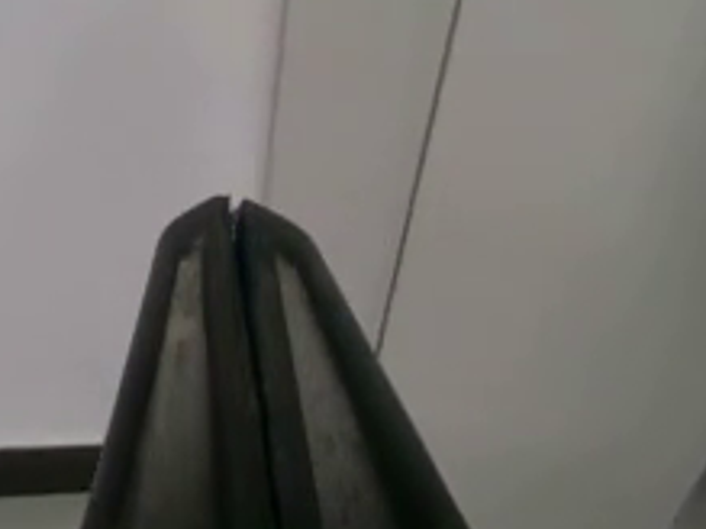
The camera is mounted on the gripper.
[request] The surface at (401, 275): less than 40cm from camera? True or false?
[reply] False.
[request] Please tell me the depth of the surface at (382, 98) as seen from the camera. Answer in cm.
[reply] Close to 54.6cm.
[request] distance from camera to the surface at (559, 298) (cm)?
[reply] That's 60.2cm.
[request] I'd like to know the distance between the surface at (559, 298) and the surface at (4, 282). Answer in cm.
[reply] Approximately 49.0cm.
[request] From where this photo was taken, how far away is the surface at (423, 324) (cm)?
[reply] It's roughly 58.6cm from the lens.
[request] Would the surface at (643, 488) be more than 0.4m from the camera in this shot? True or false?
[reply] True.
